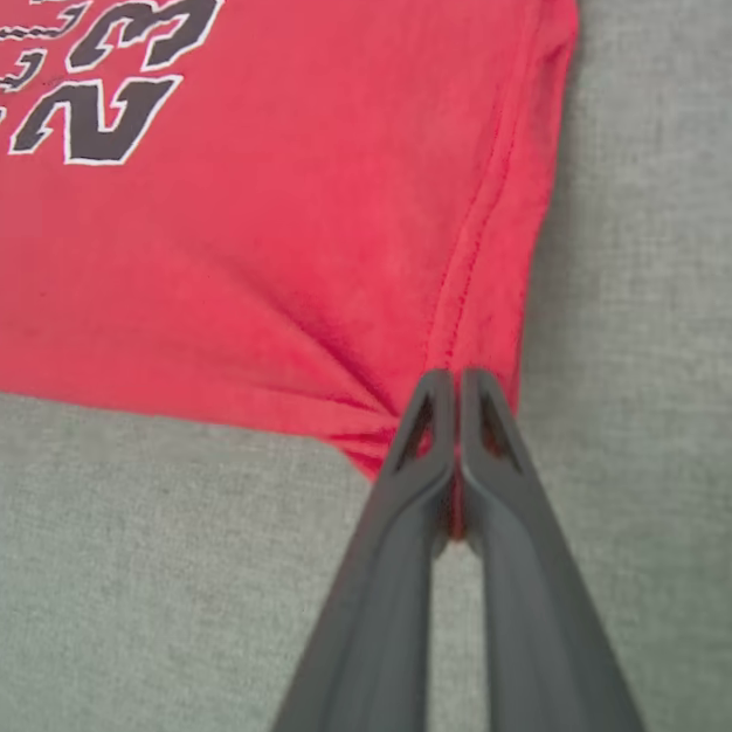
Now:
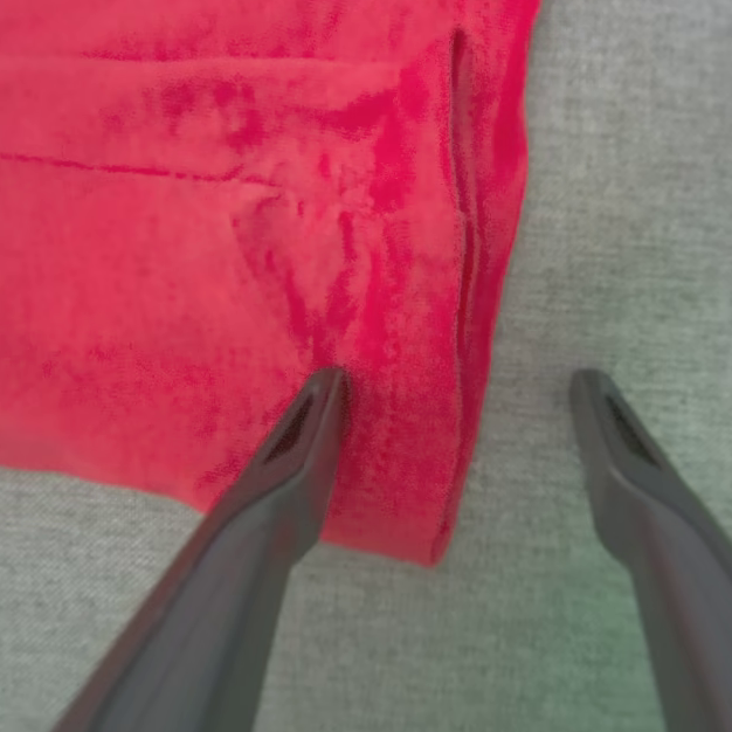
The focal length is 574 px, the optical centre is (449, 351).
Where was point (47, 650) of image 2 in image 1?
[274, 656]
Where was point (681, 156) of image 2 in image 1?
[723, 314]
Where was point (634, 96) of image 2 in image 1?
[684, 274]
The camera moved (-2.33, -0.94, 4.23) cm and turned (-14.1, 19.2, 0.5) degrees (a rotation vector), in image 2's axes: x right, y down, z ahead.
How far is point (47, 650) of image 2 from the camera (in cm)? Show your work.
In image 1: (274, 656)
Lens distortion: too large to triangulate
Estimated depth ≈ 10.4 cm
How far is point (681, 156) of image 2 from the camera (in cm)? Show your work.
In image 1: (723, 314)
Lens distortion: small
With the camera's turn undone = (723, 314) rotated by (14.1, -19.2, -0.5) degrees = (518, 175)
Parallax in x = 518 - 681 = -163 px
Pixels from centre = 518 - 449 = 69 px
Depth = (focal length * move right - pixels from centre * move ahead) / parallax = (574 * (-2.33) - 69 * 4.23) / (-163) = (-1337.42 - 291.87) / (-163) = -1629.29 / (-163) = 10.0 cm
